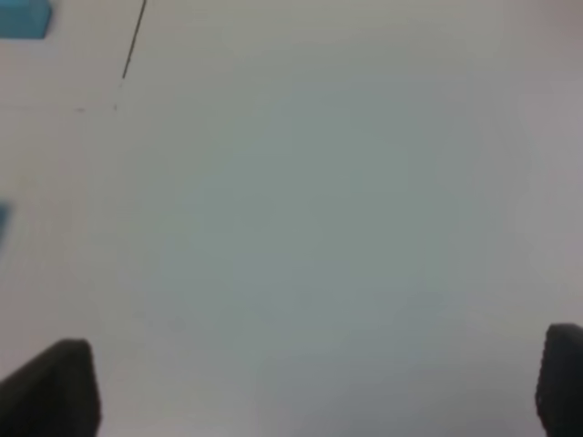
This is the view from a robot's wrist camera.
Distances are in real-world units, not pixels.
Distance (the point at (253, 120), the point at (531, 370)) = 28.5 cm
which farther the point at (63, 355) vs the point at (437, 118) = the point at (437, 118)
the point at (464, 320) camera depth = 39.8 cm
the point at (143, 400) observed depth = 36.1 cm
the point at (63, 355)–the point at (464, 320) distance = 33.8 cm
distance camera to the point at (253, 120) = 47.1 cm
